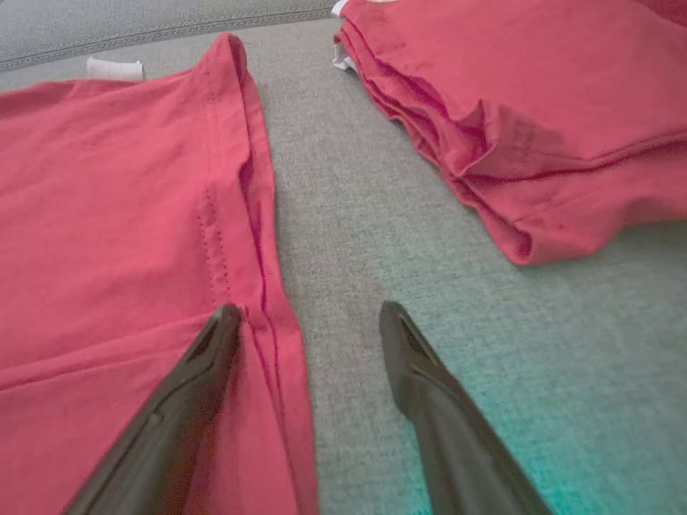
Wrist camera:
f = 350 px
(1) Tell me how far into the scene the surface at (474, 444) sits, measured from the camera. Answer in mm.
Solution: 63mm
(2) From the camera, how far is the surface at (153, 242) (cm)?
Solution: 10.9cm
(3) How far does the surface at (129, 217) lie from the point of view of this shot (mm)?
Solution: 117mm
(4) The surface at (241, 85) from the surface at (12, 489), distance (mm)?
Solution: 166mm
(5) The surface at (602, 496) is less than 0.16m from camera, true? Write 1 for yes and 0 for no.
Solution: 1
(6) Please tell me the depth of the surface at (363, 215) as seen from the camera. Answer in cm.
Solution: 12.2cm
